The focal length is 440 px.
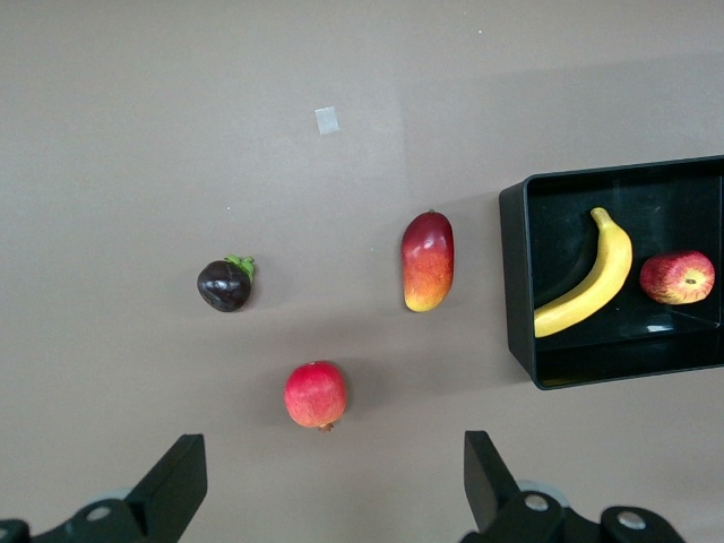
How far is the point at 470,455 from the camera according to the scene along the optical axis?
0.467 feet

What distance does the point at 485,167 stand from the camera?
0.55 meters

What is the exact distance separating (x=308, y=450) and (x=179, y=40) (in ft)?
1.76

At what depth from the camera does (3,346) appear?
1.791ft

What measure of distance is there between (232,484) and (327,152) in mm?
459

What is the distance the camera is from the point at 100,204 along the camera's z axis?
52.9 centimetres

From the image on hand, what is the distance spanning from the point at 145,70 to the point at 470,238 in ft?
1.45

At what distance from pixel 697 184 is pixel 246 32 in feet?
1.98

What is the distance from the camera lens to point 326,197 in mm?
543

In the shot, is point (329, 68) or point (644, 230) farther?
point (644, 230)

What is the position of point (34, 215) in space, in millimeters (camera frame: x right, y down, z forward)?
(-401, -74, 526)

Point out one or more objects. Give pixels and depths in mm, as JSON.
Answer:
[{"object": "black box", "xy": [518, 283], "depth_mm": 511}, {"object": "curved yellow banana", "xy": [593, 283], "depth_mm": 549}, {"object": "small red-and-yellow apple", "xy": [678, 276], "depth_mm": 522}, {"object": "red-yellow mango", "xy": [428, 261], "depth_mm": 507}, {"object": "red pomegranate", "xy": [316, 395], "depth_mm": 516}]

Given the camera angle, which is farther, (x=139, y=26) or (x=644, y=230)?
(x=644, y=230)

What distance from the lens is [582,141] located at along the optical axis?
1.817 feet

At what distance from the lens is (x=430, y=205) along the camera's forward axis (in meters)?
0.55

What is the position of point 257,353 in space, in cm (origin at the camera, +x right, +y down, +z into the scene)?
(-14.0, 10.0, 56.7)

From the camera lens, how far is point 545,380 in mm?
505
